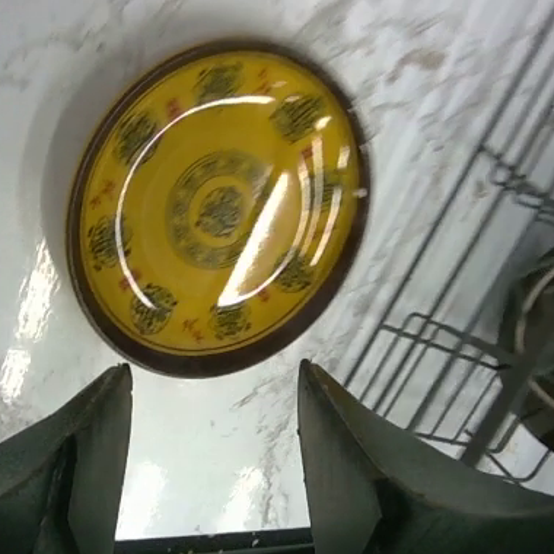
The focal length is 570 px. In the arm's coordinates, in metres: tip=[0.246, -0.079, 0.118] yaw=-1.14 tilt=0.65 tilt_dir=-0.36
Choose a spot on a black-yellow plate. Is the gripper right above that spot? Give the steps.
Black-yellow plate: at (222, 185)
Where the gripper would land: (94, 257)
Error right in the image ≈ 0.062 m
Error up in the image ≈ 0.020 m
Image right, in the arm's axes = (cos(yaw), sin(yaw)) = (cos(-1.14), sin(-1.14)) = (0.418, -0.909)
Image up, in the arm's axes = (-sin(yaw), cos(yaw)) = (0.909, 0.418)
Move = error right · image right + error up · image up = 0.062 · (0.418, -0.909) + 0.020 · (0.909, 0.418) = (0.044, -0.048) m
Goal = tip + move = (0.246, -0.079) + (0.044, -0.048) = (0.290, -0.127) m
Distance to move = √(0.044² + (-0.048)²) = 0.065 m
Lined up (within 0.02 m)? 0.065 ≥ 0.02, so no
